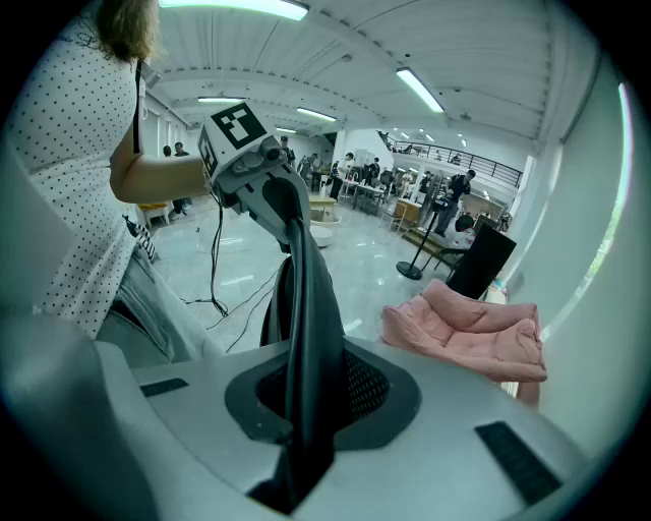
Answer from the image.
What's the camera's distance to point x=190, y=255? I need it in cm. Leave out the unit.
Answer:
169
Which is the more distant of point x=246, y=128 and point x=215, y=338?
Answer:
point x=215, y=338
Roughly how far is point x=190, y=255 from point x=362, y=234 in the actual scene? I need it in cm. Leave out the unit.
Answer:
291
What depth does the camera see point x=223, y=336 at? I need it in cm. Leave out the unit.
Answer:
101
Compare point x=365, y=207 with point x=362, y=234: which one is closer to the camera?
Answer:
point x=362, y=234
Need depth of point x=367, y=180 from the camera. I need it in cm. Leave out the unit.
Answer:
455
